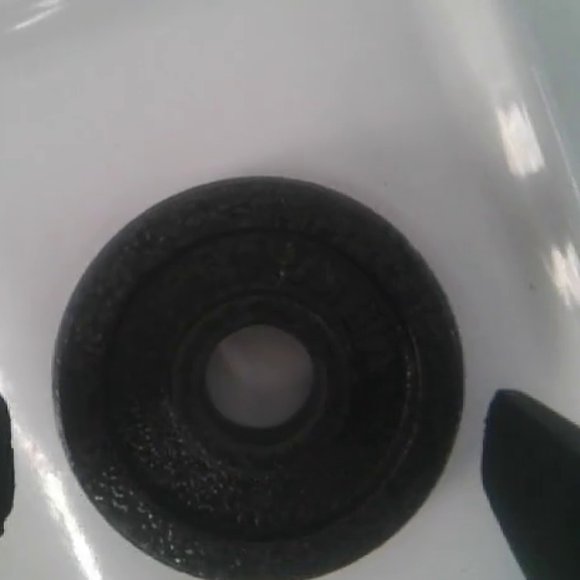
The range from the camera to the black plate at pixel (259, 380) is 0.15 m.
The white tray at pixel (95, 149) is located 0.09 m from the end effector's fingertips.
